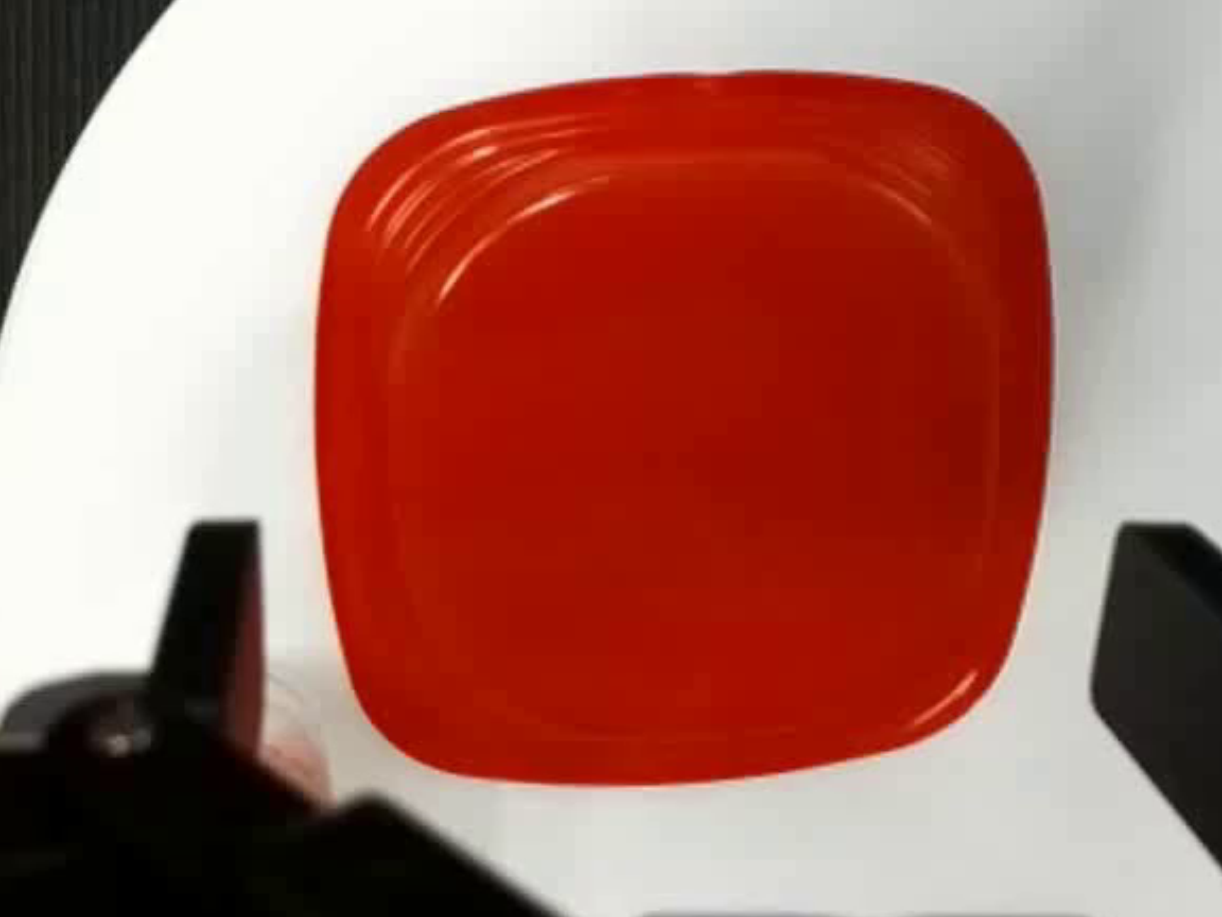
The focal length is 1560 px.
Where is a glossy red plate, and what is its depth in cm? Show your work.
Location: (686, 313)
Endpoints: (319, 442), (1049, 415)
Span in the image = √((1049 − 319)² + (442 − 415)²) = 730 px
Physical span ≈ 24.7 cm
Distance from the camera = focal length × physical span / span in the image = 1560 × 24.7 / 730 = 52.8 cm
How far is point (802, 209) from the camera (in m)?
0.489
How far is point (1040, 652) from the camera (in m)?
0.558
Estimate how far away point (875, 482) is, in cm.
51.8
